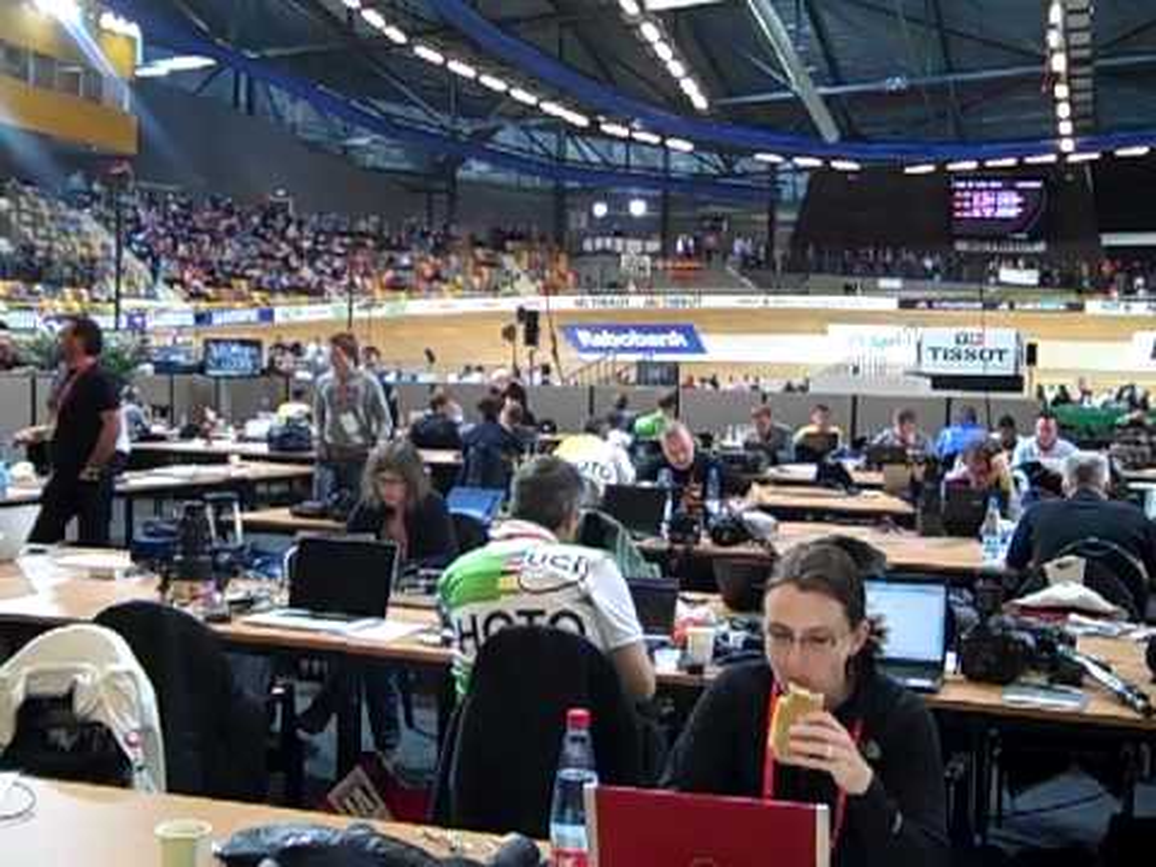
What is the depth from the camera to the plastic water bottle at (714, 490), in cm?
834.4
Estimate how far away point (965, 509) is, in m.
8.000
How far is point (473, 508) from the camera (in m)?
8.328
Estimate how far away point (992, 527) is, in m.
7.223
